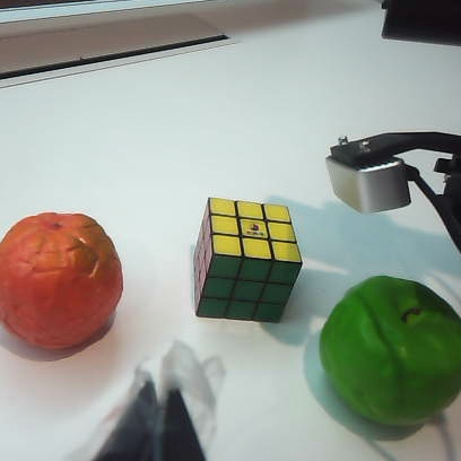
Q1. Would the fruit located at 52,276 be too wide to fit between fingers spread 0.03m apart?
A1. Yes

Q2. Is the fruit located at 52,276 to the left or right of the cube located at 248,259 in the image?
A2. Left

